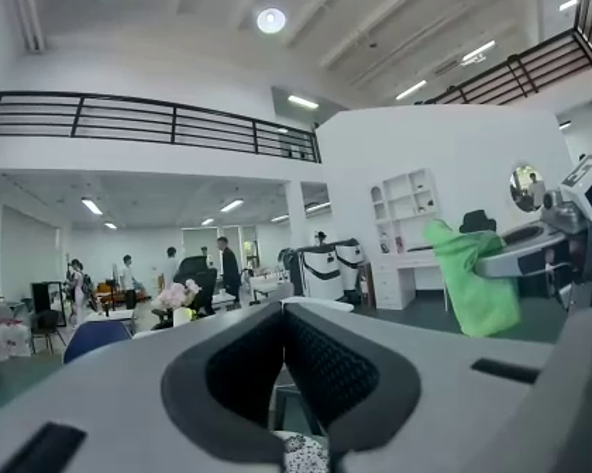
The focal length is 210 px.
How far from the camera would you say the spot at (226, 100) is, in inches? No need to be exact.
It's 131 in away.

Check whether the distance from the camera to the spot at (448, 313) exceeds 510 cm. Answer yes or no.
No

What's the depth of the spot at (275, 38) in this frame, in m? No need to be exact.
3.92 m or so.

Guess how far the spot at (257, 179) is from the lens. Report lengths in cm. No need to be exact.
Its depth is about 340 cm.

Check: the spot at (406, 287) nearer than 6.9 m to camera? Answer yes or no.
Yes

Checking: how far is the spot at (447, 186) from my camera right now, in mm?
Estimated at 2551 mm.

